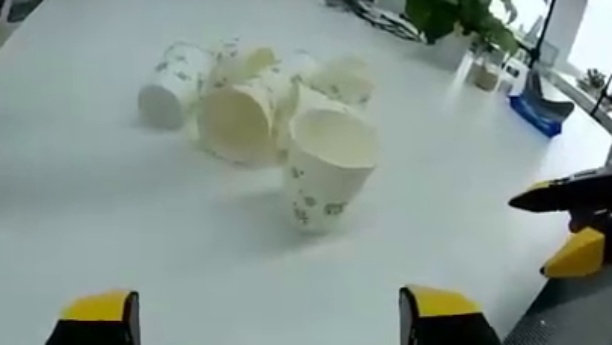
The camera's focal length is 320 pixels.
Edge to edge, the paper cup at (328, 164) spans 2 inches.
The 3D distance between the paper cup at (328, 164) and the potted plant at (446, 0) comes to 28 inches.
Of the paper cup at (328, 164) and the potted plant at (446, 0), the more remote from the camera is the potted plant.
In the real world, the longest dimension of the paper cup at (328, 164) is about 4 inches.
